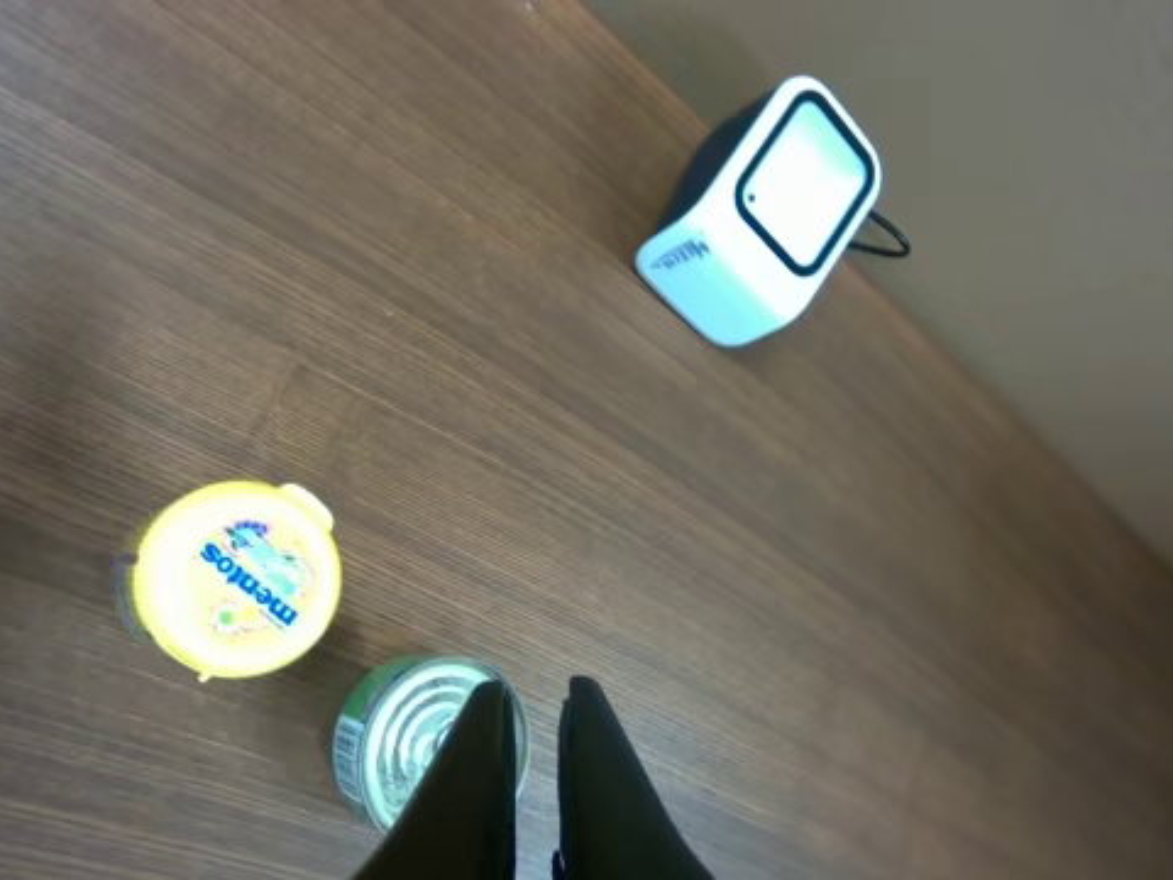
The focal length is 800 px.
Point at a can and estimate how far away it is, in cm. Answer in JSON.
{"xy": [406, 697], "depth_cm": 30.4}
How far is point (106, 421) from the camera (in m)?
0.294
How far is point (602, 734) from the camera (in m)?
0.078
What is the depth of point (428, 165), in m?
0.388
